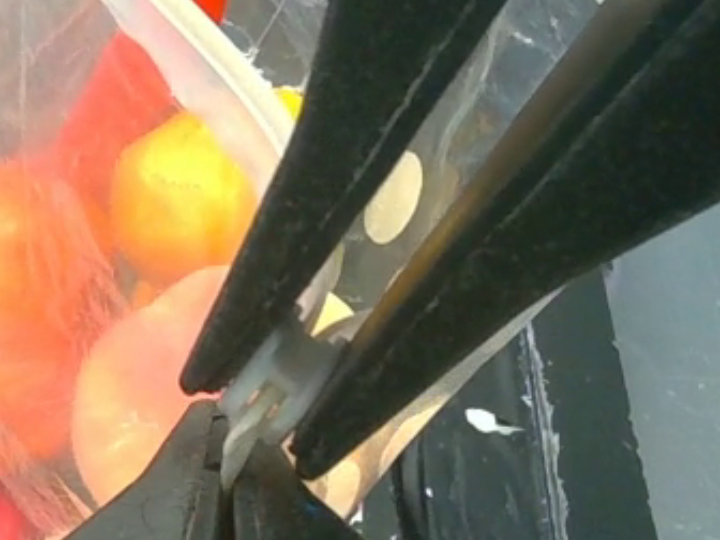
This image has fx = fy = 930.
Depth of the zipper at column 273, row 397 from the viewer, in millimetres?
The zipper at column 273, row 397 appears at a camera distance of 108 mm.
Say which is nearer to the lens: the point at column 476, row 502 or the point at column 560, row 226.
From the camera's viewpoint, the closer of the point at column 476, row 502 and the point at column 560, row 226 is the point at column 560, row 226.
How far from the camera would you say the point at column 241, row 528 is, in millimetres?
The range from the camera to the point at column 241, row 528 is 93 mm.
